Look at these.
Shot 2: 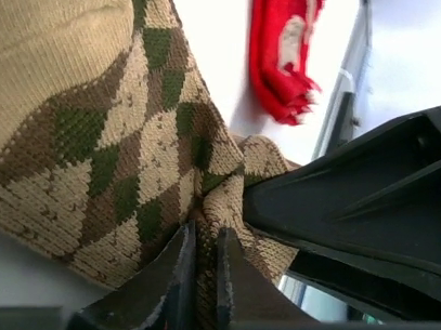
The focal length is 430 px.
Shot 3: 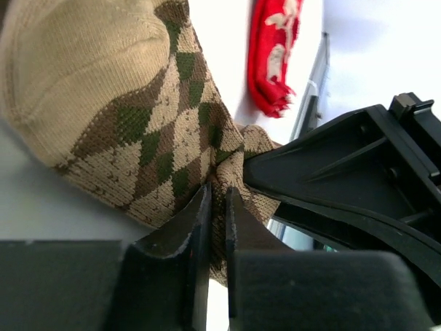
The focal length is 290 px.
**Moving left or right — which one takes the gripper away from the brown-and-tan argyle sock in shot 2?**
Right.

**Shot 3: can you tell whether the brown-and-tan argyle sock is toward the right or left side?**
Left.

